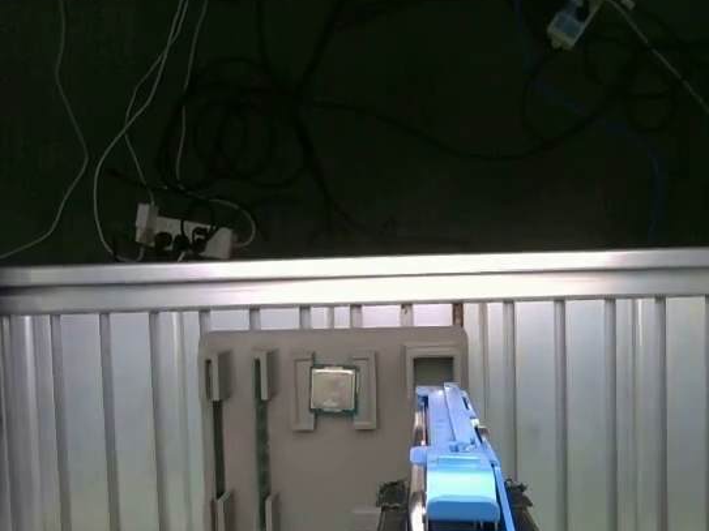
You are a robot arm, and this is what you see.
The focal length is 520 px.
- Hey, how wide's the square metal-capped processor? Tell me briefly.
- 0.034m wide.
